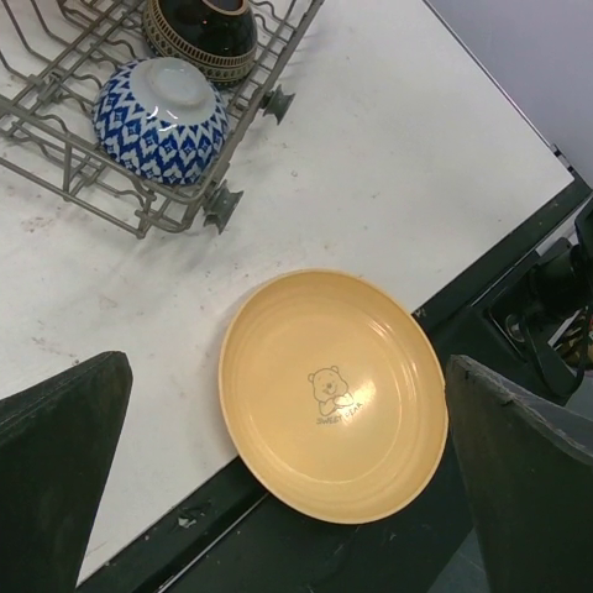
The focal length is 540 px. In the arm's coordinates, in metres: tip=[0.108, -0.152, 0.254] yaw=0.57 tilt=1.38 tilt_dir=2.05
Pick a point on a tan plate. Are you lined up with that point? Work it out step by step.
Tan plate: pixel (331, 371)
Going straight down, the gripper lands at: (137, 485)
Offset right in the image ≈ 0.141 m
Offset up in the image ≈ 0.101 m
Image right, in the arm's axes = (cos(yaw), sin(yaw)) = (cos(0.57), sin(0.57)) = (0.842, 0.540)
Image up, in the arm's axes = (-sin(yaw), cos(yaw)) = (-0.540, 0.842)
Move = offset right × image right + offset up × image up = 0.141 × (0.842, 0.540) + 0.101 × (-0.540, 0.842) = (0.064, 0.161) m
New position = tip + move = (0.108, -0.152) + (0.064, 0.161) = (0.172, 0.009) m
Length of the move = √(0.064² + 0.161²) = 0.173 m
Lined up (within 0.02 m)? 0.173 ≥ 0.02, so no
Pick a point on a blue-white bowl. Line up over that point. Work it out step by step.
Blue-white bowl: pixel (159, 116)
Going straight down, the gripper lands at: (137, 485)
Offset right in the image ≈ -0.033 m, ignoring height (the point only appears right of the landing spot because of the viewpoint)
Offset up in the image ≈ 0.262 m
Image right, in the arm's axes = (cos(yaw), sin(yaw)) = (cos(0.57), sin(0.57)) = (0.842, 0.540)
Image up, in the arm's axes = (-sin(yaw), cos(yaw)) = (-0.540, 0.842)
Move = offset right × image right + offset up × image up = -0.033 × (0.842, 0.540) + 0.262 × (-0.540, 0.842) = (-0.169, 0.203) m
New position = tip + move = (0.108, -0.152) + (-0.169, 0.203) = (-0.061, 0.051) m
Length of the move = √((-0.169)² + 0.203²) = 0.264 m
Lined up before the move (within 0.02 m)? 0.264 ≥ 0.02, so no
